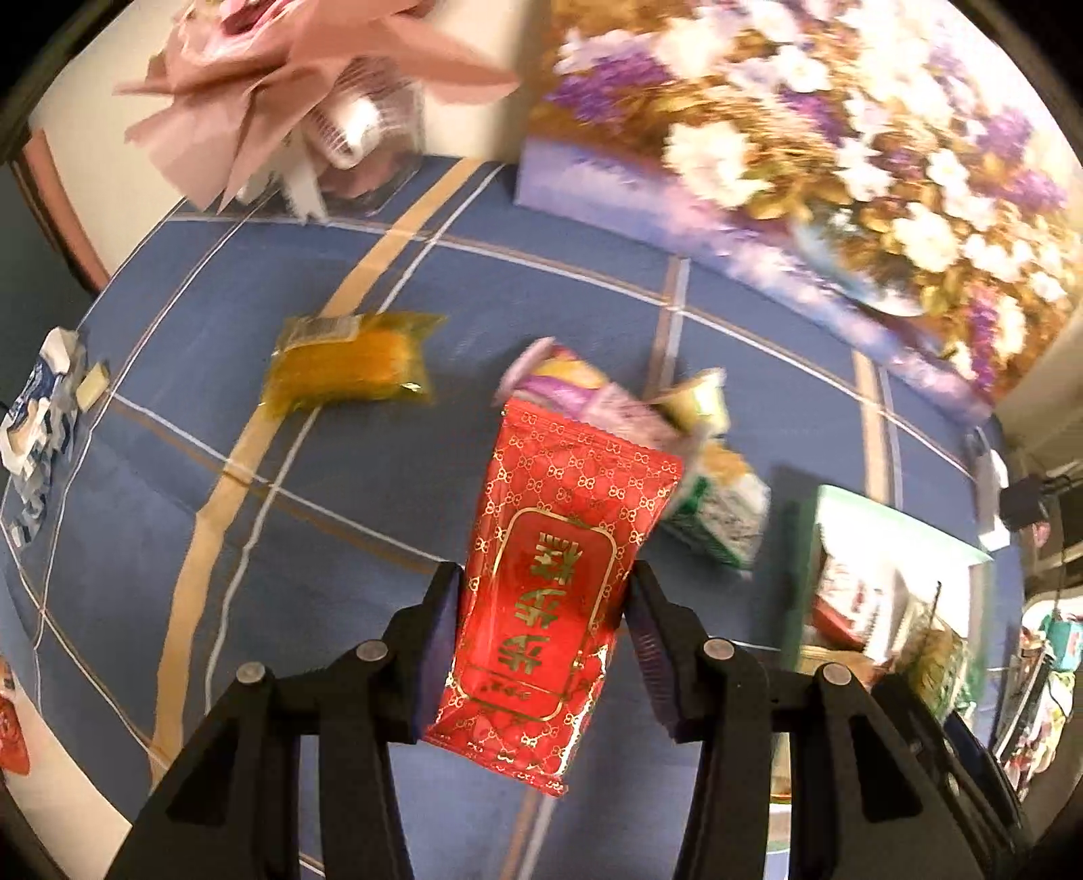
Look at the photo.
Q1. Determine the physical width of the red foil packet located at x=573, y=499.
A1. ~45mm

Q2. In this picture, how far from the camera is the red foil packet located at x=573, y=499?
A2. ~118mm

